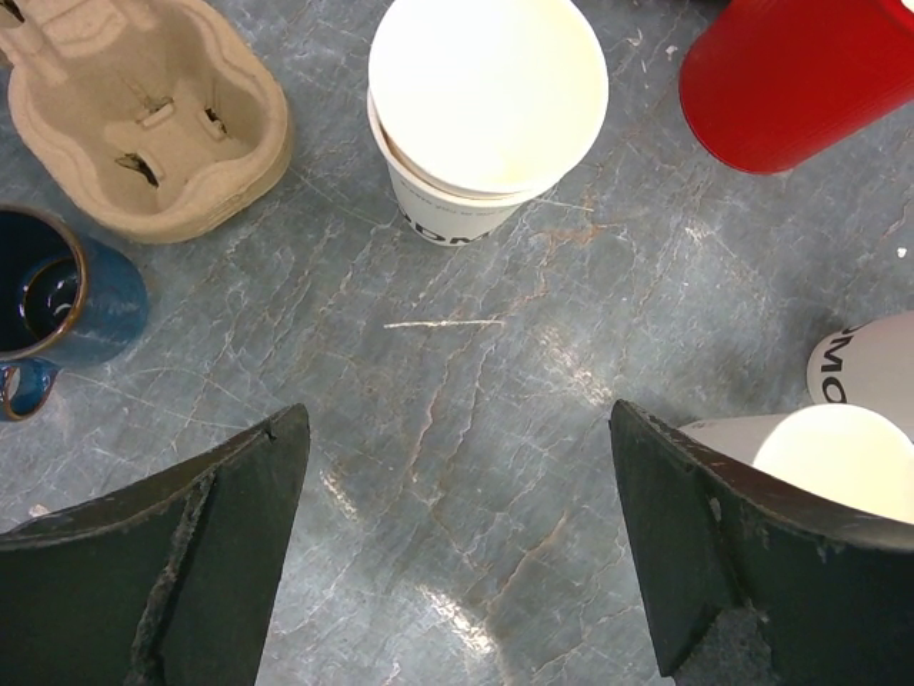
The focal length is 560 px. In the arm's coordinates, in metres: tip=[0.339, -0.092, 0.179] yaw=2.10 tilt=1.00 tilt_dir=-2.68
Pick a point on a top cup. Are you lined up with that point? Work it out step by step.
Top cup: pixel (490, 89)
Going straight down, the gripper lands at: (433, 412)
Offset right in the image ≈ 0.017 m
Offset up in the image ≈ 0.122 m
Image right, in the arm's axes = (cos(yaw), sin(yaw)) = (cos(2.10), sin(2.10)) = (-0.505, 0.863)
Image up, in the arm's axes = (-sin(yaw), cos(yaw)) = (-0.863, -0.505)
Move = offset right × image right + offset up × image up = 0.017 × (-0.505, 0.863) + 0.122 × (-0.863, -0.505) = (-0.114, -0.047) m
New position = tip + move = (0.339, -0.092) + (-0.114, -0.047) = (0.225, -0.139) m
Length of the move = √((-0.114)² + (-0.047)²) = 0.123 m
Lined up (within 0.02 m)? 0.123 ≥ 0.02, so no
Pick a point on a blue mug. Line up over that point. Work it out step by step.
Blue mug: pixel (90, 322)
Going straight down, the gripper lands at: (433, 412)
Offset right in the image ≈ -0.148 m
Offset up in the image ≈ 0.038 m
Image right, in the arm's axes = (cos(yaw), sin(yaw)) = (cos(2.10), sin(2.10)) = (-0.505, 0.863)
Image up, in the arm's axes = (-sin(yaw), cos(yaw)) = (-0.863, -0.505)
Move = offset right × image right + offset up × image up = -0.148 × (-0.505, 0.863) + 0.038 × (-0.863, -0.505) = (0.042, -0.147) m
New position = tip + move = (0.339, -0.092) + (0.042, -0.147) = (0.381, -0.239) m
Length of the move = √(0.042² + (-0.147)²) = 0.153 m
Lined up to begin with (within 0.02 m)? 0.153 ≥ 0.02, so no
